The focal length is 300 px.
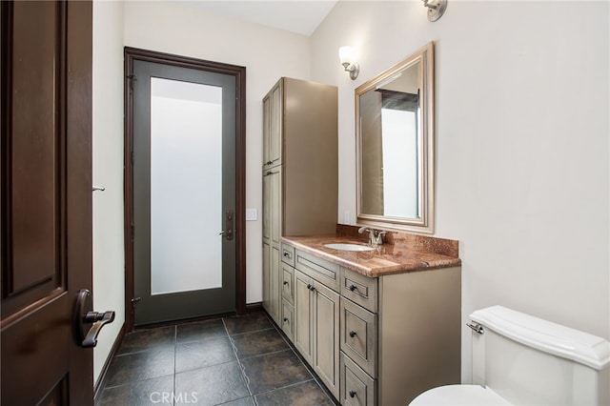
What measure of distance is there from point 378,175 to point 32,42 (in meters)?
2.03

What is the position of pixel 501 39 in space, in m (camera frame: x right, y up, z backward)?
(0.93, 0.77, -1.41)

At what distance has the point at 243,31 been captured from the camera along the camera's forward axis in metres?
3.12

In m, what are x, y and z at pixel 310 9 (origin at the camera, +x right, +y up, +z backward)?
(0.05, 1.88, -2.90)

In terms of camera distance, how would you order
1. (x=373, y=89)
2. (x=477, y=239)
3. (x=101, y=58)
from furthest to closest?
(x=373, y=89)
(x=101, y=58)
(x=477, y=239)

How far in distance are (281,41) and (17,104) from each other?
323 cm

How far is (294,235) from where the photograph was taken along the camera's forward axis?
264 centimetres

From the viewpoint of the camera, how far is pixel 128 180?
2.64m

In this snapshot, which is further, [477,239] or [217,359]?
[217,359]

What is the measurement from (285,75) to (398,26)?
1.54 metres

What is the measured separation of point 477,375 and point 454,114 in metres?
1.28

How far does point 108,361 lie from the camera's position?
2070 millimetres

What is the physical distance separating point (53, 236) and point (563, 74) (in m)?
1.72

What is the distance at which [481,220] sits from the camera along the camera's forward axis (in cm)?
150

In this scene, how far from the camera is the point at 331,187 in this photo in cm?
278

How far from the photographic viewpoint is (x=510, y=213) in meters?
1.37

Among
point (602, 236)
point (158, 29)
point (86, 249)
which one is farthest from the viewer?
point (158, 29)

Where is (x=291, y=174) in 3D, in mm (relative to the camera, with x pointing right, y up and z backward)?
(-121, 247, -2617)

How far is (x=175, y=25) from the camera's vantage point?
2.86 m

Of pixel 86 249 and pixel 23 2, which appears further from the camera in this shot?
pixel 86 249

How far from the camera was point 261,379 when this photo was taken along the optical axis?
1.96m

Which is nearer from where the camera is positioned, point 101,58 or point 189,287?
point 101,58

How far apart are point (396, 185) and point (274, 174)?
3.98 ft
